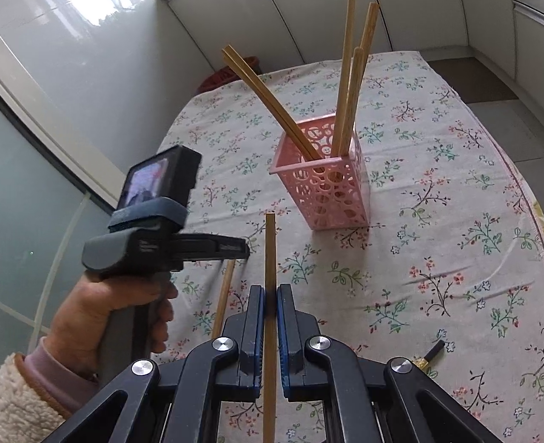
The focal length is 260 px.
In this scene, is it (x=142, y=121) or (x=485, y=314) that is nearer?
(x=485, y=314)

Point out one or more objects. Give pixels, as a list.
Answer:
- glossy wall (83,7)
- window (1,132)
- fleece sleeve (1,415)

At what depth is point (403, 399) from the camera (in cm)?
4.8

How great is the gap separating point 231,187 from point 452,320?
35.0 cm

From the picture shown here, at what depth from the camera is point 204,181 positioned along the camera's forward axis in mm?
454

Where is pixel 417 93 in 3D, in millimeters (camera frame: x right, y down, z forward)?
(236, -209, 344)

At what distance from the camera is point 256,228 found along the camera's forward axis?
1.103 ft

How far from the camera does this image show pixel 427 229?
0.231 meters

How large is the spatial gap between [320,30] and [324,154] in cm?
94.4

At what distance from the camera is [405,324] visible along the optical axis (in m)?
0.192

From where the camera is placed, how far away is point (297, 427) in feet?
0.580

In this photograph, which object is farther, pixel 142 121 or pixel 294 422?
pixel 142 121

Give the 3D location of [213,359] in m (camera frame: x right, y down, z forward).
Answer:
(-0.017, 0.041, 0.069)

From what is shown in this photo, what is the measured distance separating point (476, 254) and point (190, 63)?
44.14 inches

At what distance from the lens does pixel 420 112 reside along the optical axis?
322mm

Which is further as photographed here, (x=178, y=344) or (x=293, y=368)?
(x=178, y=344)

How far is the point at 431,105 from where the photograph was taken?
1.043 feet

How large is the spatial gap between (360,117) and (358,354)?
0.334m
